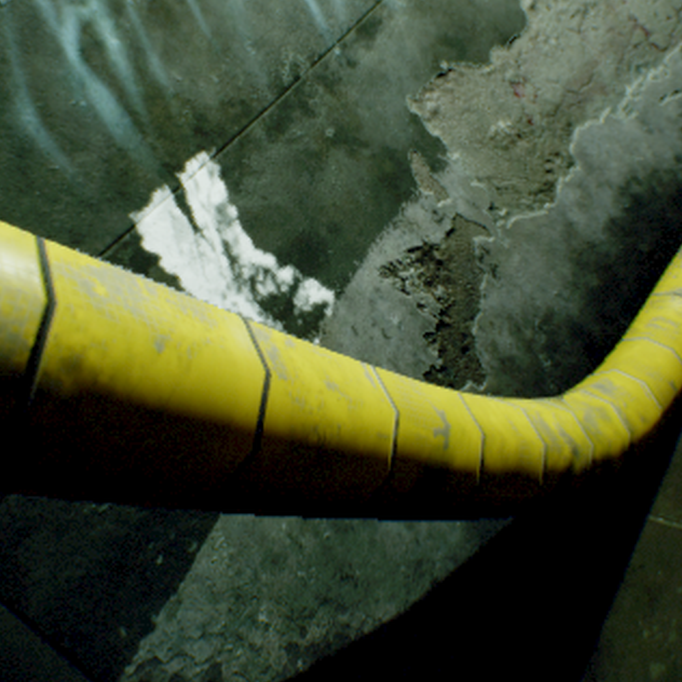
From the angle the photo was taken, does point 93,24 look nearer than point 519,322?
Yes

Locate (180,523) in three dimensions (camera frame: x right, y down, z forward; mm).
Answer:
(-560, 616, 2470)

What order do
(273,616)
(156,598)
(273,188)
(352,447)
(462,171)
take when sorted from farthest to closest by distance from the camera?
(462,171)
(273,188)
(273,616)
(156,598)
(352,447)

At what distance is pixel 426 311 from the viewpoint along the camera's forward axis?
12.2 ft

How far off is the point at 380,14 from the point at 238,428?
325cm

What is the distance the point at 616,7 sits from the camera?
4.24 metres

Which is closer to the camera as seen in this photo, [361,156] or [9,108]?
[9,108]

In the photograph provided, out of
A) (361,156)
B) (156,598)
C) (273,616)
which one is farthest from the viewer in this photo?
(361,156)

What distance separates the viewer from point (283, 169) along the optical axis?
3.40 m

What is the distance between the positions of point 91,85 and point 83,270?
1.85 metres

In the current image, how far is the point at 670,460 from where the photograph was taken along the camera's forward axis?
153 inches

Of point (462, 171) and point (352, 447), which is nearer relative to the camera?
point (352, 447)

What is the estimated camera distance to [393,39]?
3.85 metres

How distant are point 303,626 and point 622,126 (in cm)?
358

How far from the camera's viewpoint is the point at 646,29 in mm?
4296

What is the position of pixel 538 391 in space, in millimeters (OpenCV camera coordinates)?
(1120, 267, 4033)

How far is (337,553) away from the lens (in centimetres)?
290

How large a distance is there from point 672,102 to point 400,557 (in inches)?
135

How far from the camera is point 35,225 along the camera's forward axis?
240cm

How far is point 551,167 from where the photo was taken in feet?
14.1

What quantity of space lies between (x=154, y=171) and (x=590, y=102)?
292 cm

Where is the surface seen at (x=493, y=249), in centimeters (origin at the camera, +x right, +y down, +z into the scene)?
(90, -56, 407)

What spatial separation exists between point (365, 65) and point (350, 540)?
99.2 inches
